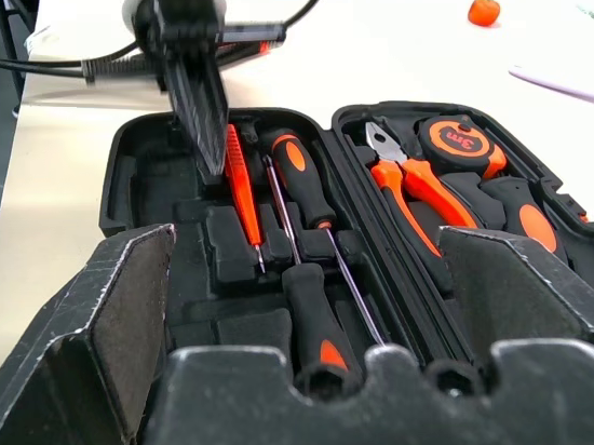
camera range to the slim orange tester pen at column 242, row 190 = 25 cm.
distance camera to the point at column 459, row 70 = 46 cm.
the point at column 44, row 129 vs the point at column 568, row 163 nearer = The point at column 44, row 129.
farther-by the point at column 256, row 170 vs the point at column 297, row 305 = 7 cm.
